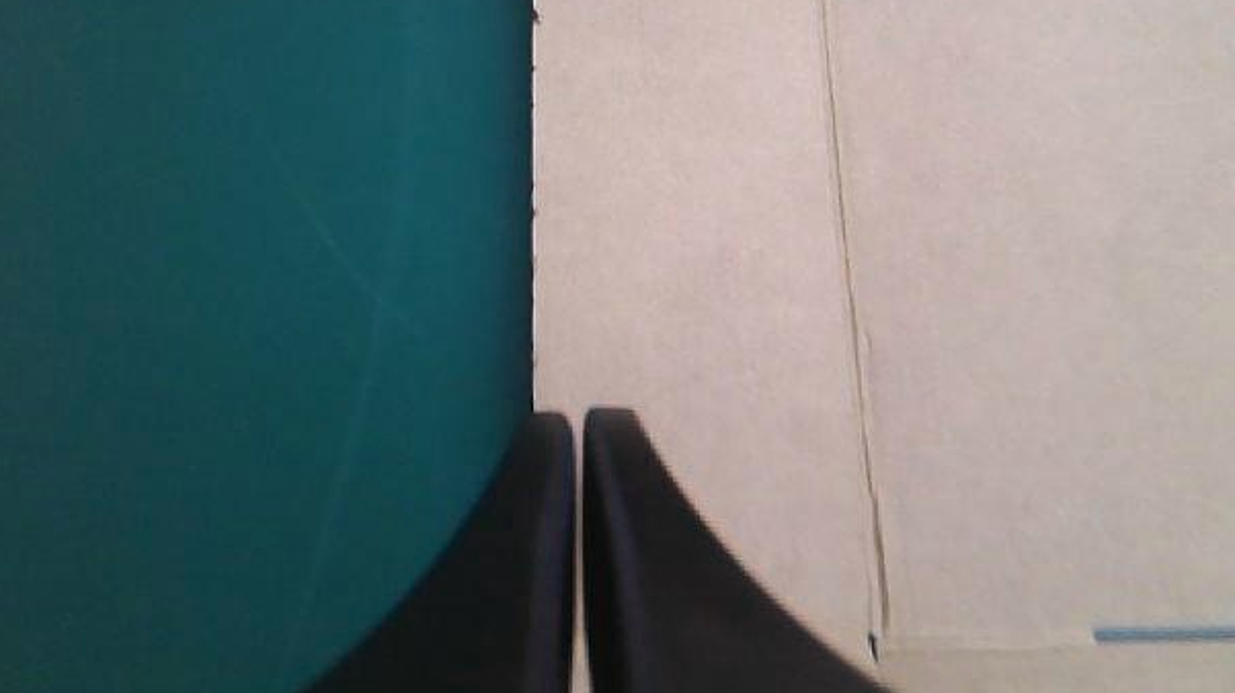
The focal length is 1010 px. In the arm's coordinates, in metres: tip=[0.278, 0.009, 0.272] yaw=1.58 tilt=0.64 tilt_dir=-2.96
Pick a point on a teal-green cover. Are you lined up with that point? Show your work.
Teal-green cover: at (224, 54)
Going straight down, the gripper lands at: (663, 487)
Gap right in the image ≈ -0.148 m
Gap up in the image ≈ 0.152 m
Image right, in the arm's axes = (cos(yaw), sin(yaw)) = (cos(1.58), sin(1.58)) = (-0.009, 1.000)
Image up, in the arm's axes = (-sin(yaw), cos(yaw)) = (-1.000, -0.009)
Move = gap right × image right + gap up × image up = -0.148 × (-0.009, 1.000) + 0.152 × (-1.000, -0.009) = (-0.151, -0.149) m
New position = tip + move = (0.278, 0.009) + (-0.151, -0.149) = (0.127, -0.140) m
Length of the move = √((-0.151)² + (-0.149)²) = 0.212 m
Lined up (within 0.02 m)? 0.212 ≥ 0.02, so no
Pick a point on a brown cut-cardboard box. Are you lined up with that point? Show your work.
Brown cut-cardboard box: at (887, 89)
Going straight down, the gripper lands at: (663, 487)
Gap right in the image ≈ 0.078 m
Gap up in the image ≈ 0.122 m
Image right, in the arm's axes = (cos(yaw), sin(yaw)) = (cos(1.58), sin(1.58)) = (-0.009, 1.000)
Image up, in the arm's axes = (-sin(yaw), cos(yaw)) = (-1.000, -0.009)
Move = gap right × image right + gap up × image up = 0.078 × (-0.009, 1.000) + 0.122 × (-1.000, -0.009) = (-0.123, 0.077) m
New position = tip + move = (0.278, 0.009) + (-0.123, 0.077) = (0.155, 0.086) m
Length of the move = √((-0.123)² + 0.077²) = 0.145 m
Lined up (within 0.02 m)? 0.145 ≥ 0.02, so no
